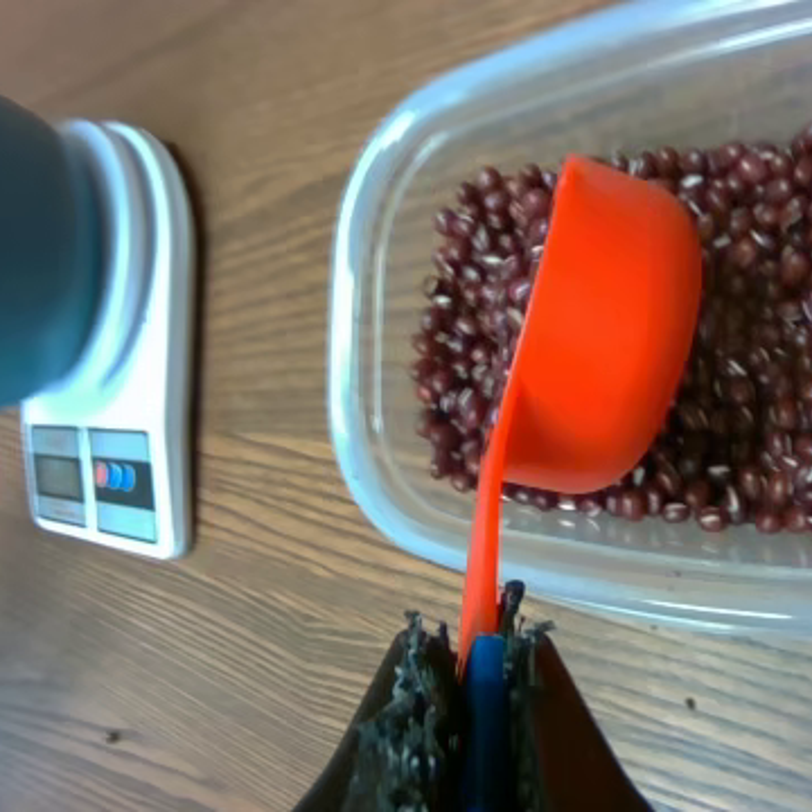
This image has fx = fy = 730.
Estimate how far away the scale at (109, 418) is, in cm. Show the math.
True span: about 21.2 cm
Opposite edges: (105, 544), (109, 122)
Span in the image = sqrt((109 - 105)^2 + (544 - 122)^2) = 422 px
Distance from the camera = focal length * true span / span in the image = 730 * 21.2 / 422 = 36.7 cm
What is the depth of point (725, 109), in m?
0.160
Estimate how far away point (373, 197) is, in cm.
18.7
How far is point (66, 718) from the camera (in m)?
0.430
